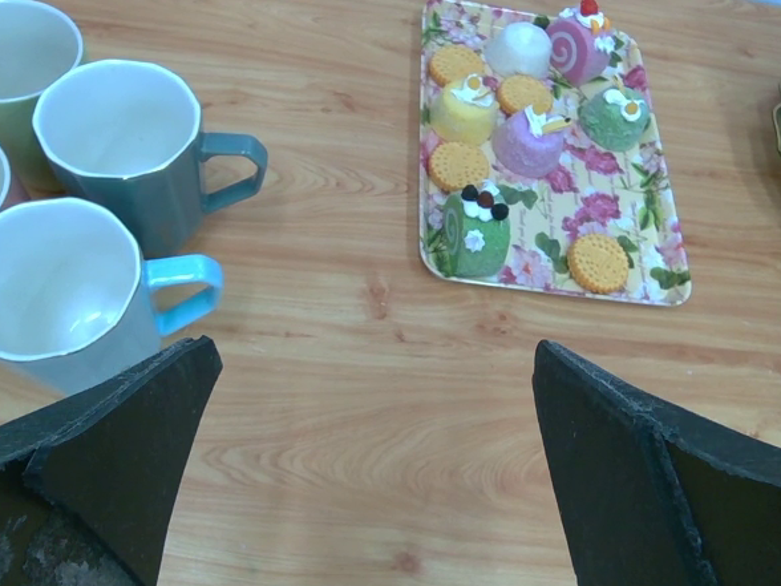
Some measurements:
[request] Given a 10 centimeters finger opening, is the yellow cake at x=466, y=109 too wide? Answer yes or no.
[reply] No.
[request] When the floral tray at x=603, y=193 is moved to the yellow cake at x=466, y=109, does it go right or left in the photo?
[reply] Left.
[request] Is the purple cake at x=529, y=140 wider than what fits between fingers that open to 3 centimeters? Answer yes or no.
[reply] Yes.
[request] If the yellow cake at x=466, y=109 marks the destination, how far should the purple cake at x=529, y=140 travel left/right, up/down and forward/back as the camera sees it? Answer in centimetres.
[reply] 4.8 centimeters to the left / 2.6 centimeters up / 0.5 centimeters forward.
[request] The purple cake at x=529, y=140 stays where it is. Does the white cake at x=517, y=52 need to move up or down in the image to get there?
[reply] Down.
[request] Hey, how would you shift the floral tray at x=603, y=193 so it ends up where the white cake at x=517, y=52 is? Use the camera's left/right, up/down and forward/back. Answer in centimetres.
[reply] 6.6 centimeters to the left / 12.7 centimeters up / 2.4 centimeters forward.
